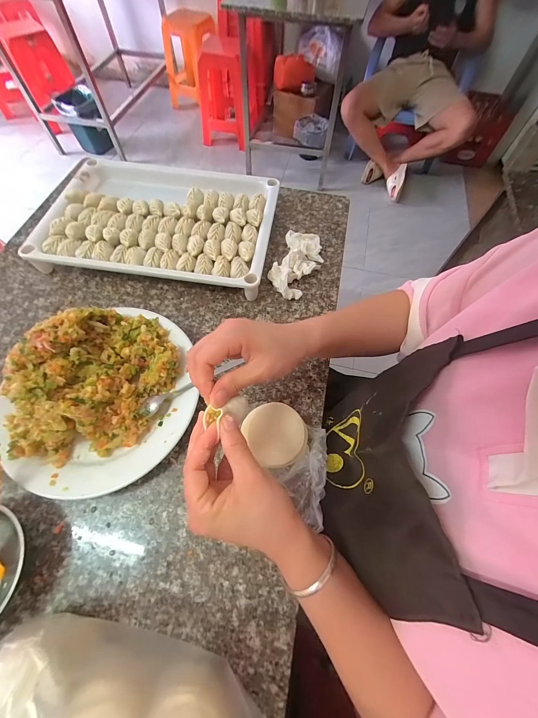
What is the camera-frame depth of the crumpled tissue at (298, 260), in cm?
45.6
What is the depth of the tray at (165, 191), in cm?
48.0
